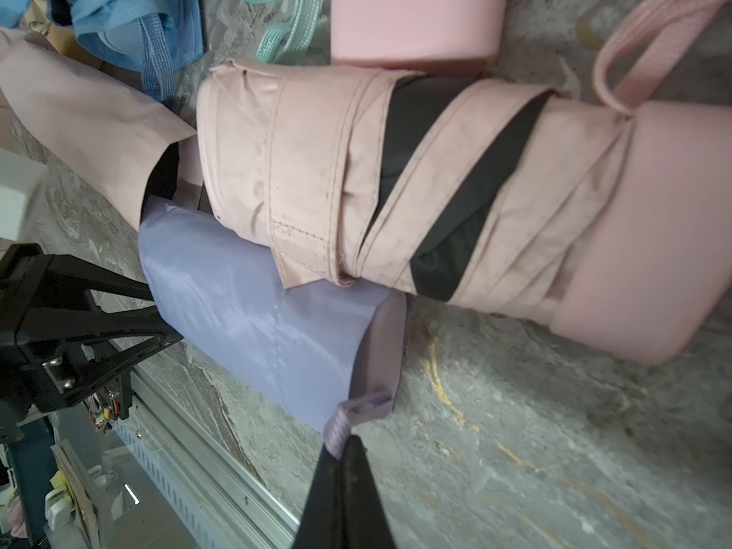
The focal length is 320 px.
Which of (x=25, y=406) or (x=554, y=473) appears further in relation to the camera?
(x=25, y=406)

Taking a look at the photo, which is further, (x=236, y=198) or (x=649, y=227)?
(x=236, y=198)

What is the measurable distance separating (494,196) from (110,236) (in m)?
0.354

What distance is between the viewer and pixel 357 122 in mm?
86

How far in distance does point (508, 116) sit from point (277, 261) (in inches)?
3.37

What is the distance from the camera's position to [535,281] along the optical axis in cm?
8.2

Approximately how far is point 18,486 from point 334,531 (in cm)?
84.4

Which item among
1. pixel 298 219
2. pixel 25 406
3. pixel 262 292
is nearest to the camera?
pixel 298 219

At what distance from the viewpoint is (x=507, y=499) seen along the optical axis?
5.03 inches

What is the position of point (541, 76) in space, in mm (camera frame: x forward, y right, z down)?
(98, 52, -55)

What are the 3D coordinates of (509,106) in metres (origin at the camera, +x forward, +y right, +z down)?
(0.071, 0.031, -0.034)

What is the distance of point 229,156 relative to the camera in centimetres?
11.2

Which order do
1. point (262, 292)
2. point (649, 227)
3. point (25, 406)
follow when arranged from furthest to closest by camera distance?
point (25, 406)
point (262, 292)
point (649, 227)

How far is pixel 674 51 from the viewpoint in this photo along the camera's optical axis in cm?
7.5

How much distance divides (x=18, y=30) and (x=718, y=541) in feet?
1.308

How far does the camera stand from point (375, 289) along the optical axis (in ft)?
0.371

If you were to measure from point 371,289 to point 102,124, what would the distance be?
7.36 inches

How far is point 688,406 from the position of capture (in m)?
0.095

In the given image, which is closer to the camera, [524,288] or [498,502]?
[524,288]

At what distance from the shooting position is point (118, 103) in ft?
0.584

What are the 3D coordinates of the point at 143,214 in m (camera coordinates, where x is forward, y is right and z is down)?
(0.171, -0.125, -0.031)

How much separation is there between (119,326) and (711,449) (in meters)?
0.262

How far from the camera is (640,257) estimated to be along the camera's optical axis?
0.230 ft
